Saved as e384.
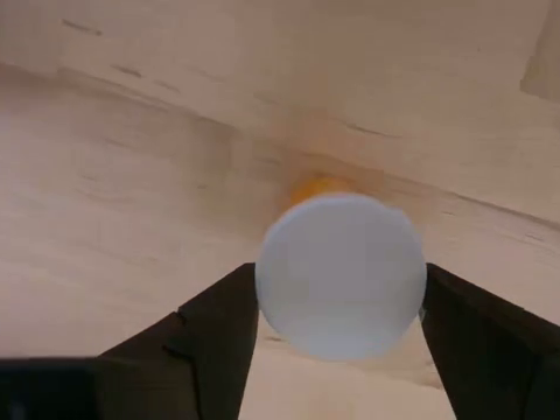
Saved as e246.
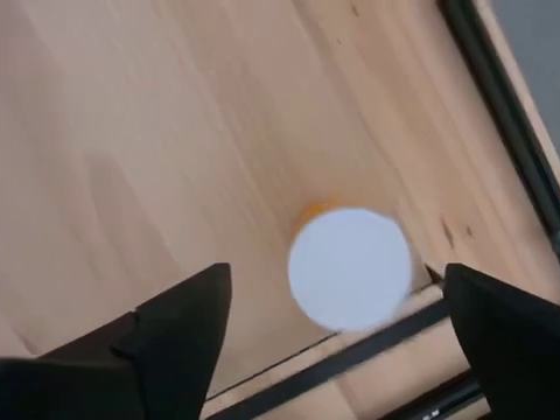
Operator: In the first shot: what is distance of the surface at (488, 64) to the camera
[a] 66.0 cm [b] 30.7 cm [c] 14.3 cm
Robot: [c]
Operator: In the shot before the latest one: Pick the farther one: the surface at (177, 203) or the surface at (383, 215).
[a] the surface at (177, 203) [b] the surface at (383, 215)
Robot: [a]
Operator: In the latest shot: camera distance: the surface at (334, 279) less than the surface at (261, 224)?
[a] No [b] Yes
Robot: [b]
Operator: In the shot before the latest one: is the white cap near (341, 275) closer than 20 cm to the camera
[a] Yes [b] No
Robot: [a]
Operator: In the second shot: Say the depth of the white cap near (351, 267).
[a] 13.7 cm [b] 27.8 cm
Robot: [a]
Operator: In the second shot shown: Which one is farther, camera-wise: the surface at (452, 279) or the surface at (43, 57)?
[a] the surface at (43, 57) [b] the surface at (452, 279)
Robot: [a]
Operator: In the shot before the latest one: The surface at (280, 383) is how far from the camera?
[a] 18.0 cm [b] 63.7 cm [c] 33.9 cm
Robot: [a]
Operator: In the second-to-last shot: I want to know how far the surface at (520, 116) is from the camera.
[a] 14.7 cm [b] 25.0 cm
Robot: [a]
